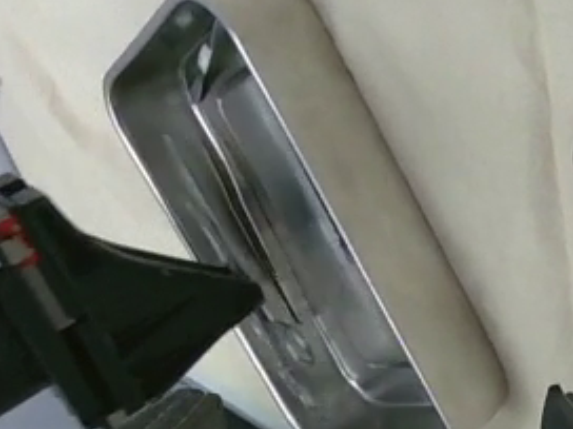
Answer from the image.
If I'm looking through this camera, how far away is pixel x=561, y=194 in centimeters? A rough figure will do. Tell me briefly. Approximately 29 cm.
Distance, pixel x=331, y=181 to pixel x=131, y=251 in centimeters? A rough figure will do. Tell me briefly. About 9 cm, straight-line.
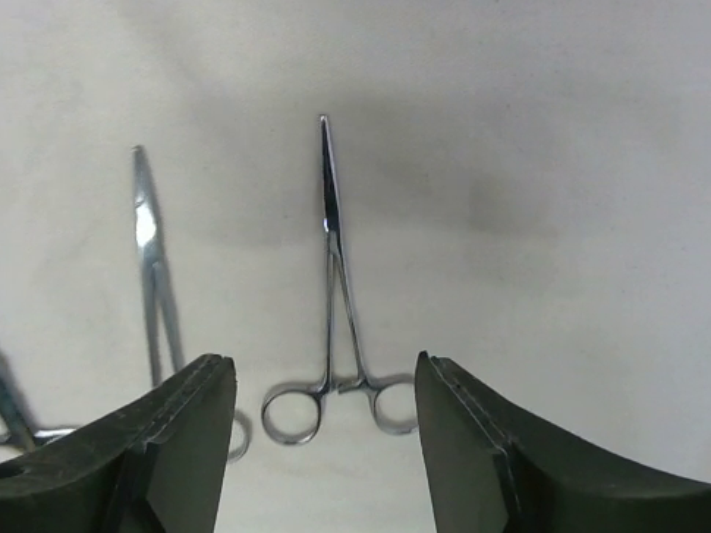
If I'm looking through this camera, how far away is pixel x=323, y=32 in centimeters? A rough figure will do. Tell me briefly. Approximately 16 cm.
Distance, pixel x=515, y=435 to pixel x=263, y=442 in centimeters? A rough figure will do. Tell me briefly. About 15 cm, straight-line.
